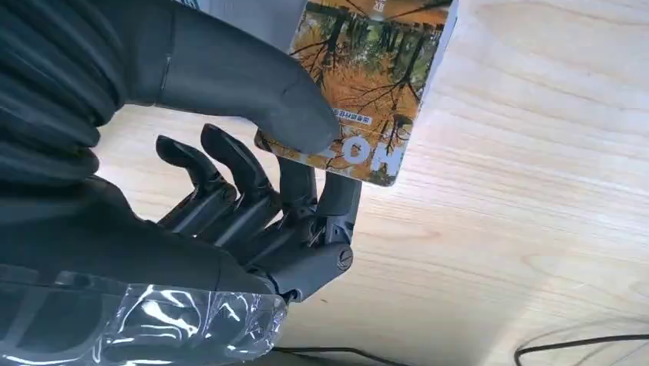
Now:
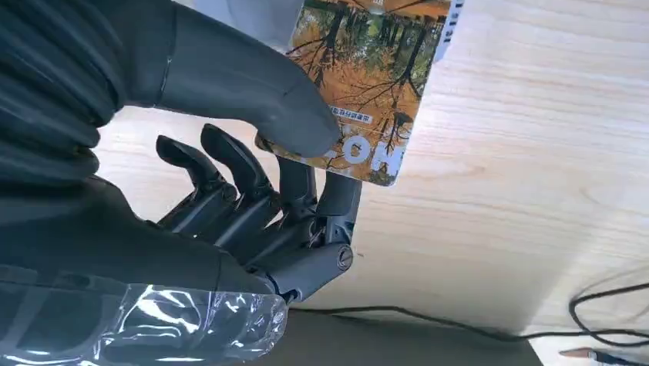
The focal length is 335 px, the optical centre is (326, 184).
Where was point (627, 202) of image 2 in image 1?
[561, 271]
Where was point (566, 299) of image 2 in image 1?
[511, 350]
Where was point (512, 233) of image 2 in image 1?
[463, 290]
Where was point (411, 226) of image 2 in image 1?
[371, 278]
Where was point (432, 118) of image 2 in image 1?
[394, 189]
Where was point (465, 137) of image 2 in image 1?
[423, 207]
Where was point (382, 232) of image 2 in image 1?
[344, 281]
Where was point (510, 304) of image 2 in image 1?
[461, 351]
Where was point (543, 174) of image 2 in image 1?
[491, 242]
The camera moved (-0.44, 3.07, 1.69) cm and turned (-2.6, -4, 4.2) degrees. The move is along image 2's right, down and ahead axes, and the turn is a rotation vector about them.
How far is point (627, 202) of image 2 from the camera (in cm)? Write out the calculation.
In image 1: (561, 271)
Lens distortion: small
Without the rotation = (561, 271) rotated by (2.6, 4, -4.2) degrees = (601, 240)
Shift in y = 240 - 202 = 38 px
Pixels from centre = 240 - 184 = 56 px
Depth = (focal length · move down - pixels from centre · move ahead) / shift = (335 · 3.07 - 56 · 1.69) / 38 = (1028.45 - 94.64) / 38 = 933.81 / 38 = 24.6 cm
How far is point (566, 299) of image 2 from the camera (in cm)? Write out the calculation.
In image 1: (511, 350)
Lens distortion: small
Without the rotation = (511, 350) rotated by (2.6, 4, -4.2) degrees = (550, 323)
Shift in y = 323 - 299 = 24 px
Pixels from centre = 323 - 184 = 139 px
Depth = (focal length · move down - pixels from centre · move ahead) / shift = (335 · 3.07 - 139 · 1.69) / 24 = (1028.45 - 234.91) / 24 = 793.54 / 24 = 33.1 cm
